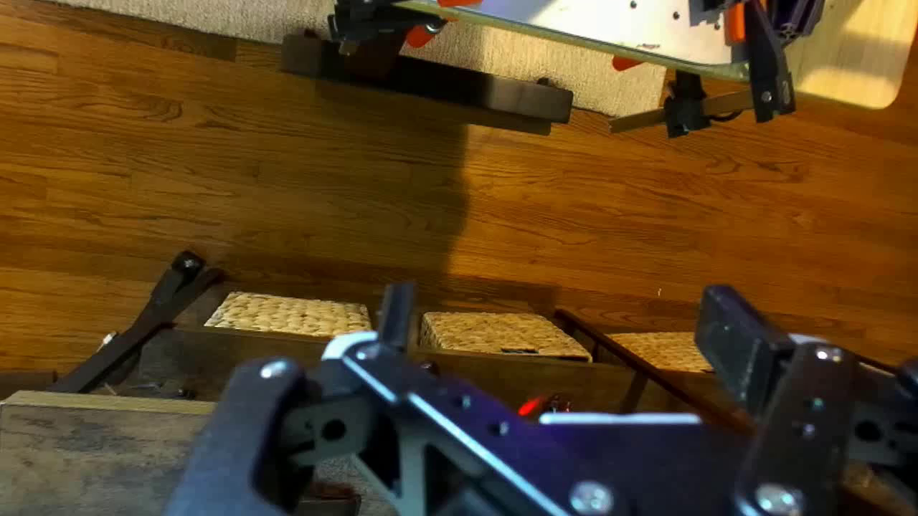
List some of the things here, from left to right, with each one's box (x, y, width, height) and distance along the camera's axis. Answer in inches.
- black metal bracket: [48, 251, 175, 142], 46.4 in
- beige rug: [60, 0, 605, 116], 52.2 in
- woven wicker basket: [204, 292, 168, 46], 40.7 in
- orange clamp: [406, 26, 30, 22], 20.5 in
- woven wicker basket: [420, 312, 172, 49], 46.0 in
- woven wicker basket: [607, 333, 106, 40], 51.3 in
- black metal bracket: [664, 0, 131, 138], 17.3 in
- orange clamp: [725, 0, 42, 44], 17.1 in

